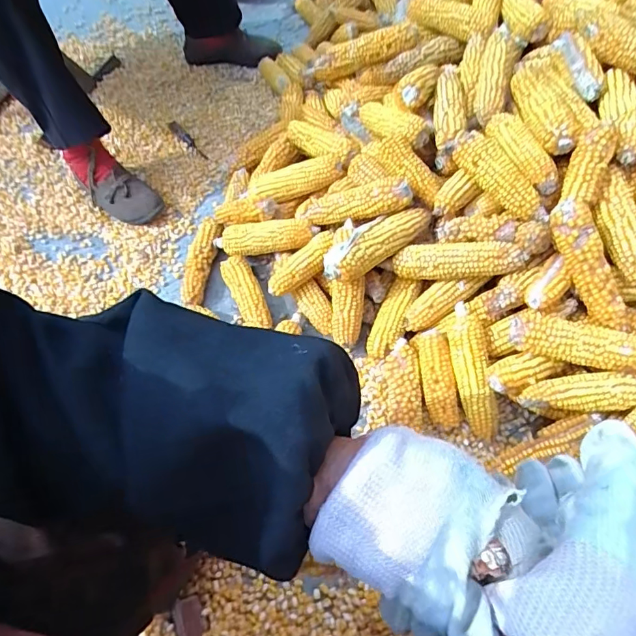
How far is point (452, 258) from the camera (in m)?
0.639
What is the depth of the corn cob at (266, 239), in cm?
79.3
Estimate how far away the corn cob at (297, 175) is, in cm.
79.3
